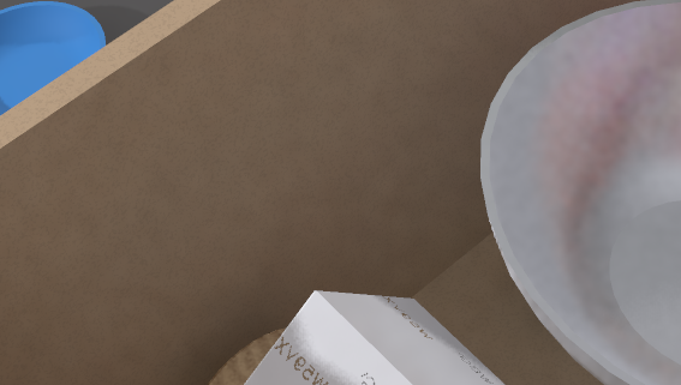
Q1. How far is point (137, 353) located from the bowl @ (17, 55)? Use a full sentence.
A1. Point (137, 353) and the bowl @ (17, 55) are 30.5 centimeters apart.

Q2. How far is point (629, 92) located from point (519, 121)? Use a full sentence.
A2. Point (629, 92) and point (519, 121) are 5.8 centimeters apart.

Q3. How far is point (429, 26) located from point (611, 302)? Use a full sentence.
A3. Point (429, 26) and point (611, 302) are 13.1 centimeters apart.

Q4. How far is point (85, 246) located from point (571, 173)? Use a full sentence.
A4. Point (85, 246) and point (571, 173) are 17.5 centimeters apart.

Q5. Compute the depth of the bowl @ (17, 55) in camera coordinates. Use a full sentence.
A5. The depth of the bowl @ (17, 55) is 83.1 centimeters.

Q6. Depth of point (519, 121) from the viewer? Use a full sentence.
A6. Looking through the camera, point (519, 121) is about 53.8 centimeters away.

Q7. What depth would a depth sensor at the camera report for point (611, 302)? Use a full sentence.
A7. Seen from the camera, point (611, 302) lies at a depth of 53.6 centimeters.

